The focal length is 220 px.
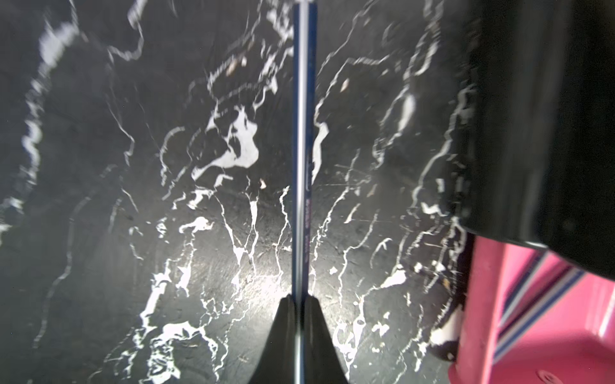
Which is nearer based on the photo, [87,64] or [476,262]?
[87,64]

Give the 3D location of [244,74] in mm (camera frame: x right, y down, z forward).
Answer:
(-39, -74, 150)

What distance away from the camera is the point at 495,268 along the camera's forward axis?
5.73 inches

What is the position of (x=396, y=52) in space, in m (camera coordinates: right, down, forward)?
(0.072, -0.097, 0.163)

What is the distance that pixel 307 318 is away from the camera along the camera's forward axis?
8.0cm

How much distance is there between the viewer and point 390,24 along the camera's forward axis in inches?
6.32

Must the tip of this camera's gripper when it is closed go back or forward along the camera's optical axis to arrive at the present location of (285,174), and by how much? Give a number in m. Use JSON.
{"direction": "forward", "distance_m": 0.064}

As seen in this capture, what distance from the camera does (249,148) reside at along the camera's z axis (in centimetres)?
15.4

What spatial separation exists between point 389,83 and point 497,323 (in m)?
0.176

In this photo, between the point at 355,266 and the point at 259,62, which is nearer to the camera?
the point at 259,62

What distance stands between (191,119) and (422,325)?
0.244 metres

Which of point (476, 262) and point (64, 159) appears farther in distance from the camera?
point (476, 262)

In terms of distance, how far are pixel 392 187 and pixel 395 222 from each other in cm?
2.7

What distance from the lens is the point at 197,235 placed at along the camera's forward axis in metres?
0.155

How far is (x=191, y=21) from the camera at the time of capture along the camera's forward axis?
142 millimetres

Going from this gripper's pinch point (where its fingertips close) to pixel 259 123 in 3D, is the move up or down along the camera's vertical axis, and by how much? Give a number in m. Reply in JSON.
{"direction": "up", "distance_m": 0.094}

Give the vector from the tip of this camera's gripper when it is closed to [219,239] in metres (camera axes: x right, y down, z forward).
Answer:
(-0.060, -0.015, 0.062)

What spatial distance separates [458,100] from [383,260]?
13.6 centimetres

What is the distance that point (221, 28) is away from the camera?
0.476 feet

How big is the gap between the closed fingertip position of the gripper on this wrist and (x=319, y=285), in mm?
81

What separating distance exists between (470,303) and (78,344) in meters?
0.290

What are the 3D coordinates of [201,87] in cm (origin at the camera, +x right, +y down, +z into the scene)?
(-6.7, -6.4, 14.7)

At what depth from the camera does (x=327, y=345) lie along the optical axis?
0.221 ft

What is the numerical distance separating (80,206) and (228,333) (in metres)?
0.132

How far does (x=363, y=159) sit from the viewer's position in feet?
0.548
